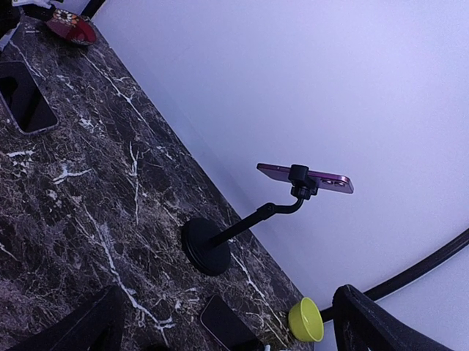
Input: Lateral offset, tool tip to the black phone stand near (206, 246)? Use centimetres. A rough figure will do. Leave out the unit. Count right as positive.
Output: -4
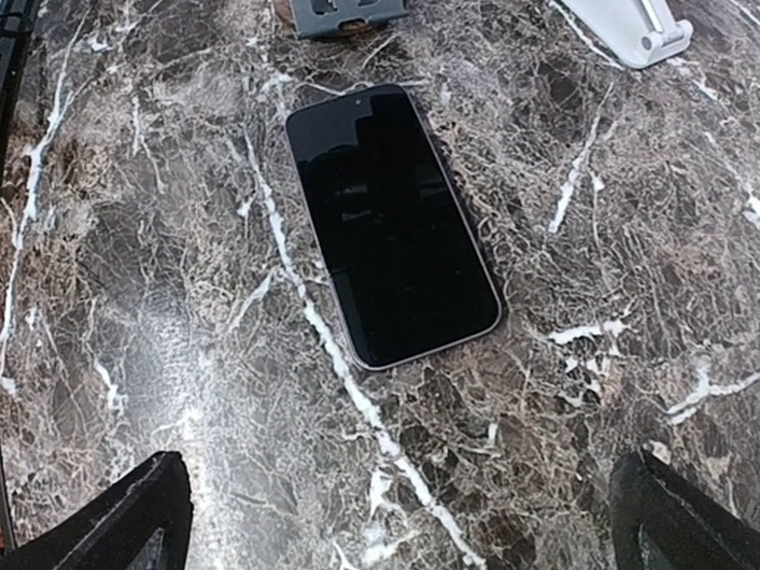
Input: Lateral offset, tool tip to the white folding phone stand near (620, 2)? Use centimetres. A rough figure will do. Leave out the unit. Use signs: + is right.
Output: 15
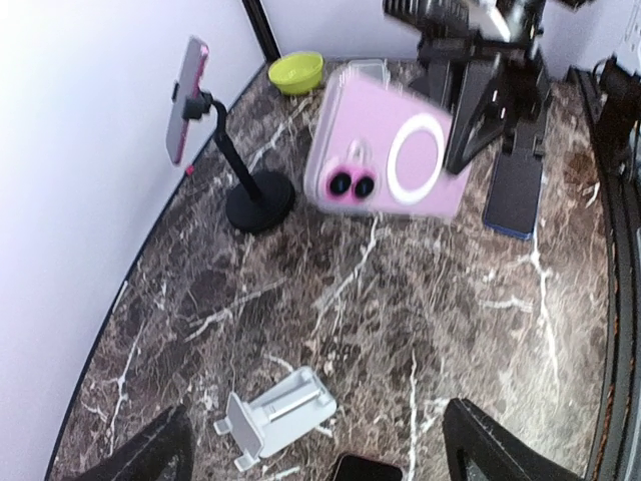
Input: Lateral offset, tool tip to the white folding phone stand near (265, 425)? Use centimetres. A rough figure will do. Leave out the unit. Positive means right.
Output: -5
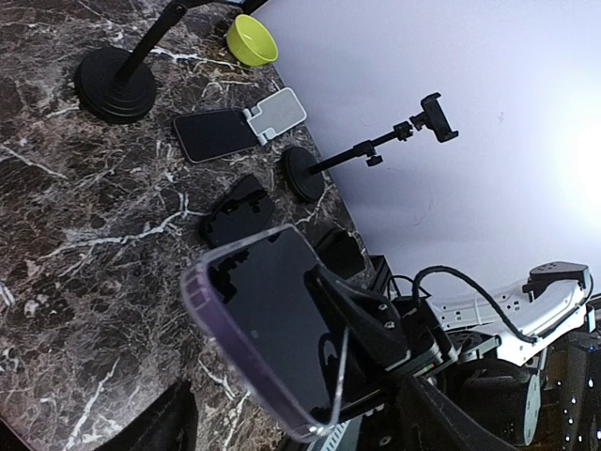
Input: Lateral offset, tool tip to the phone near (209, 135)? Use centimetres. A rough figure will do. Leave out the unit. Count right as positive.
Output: -12
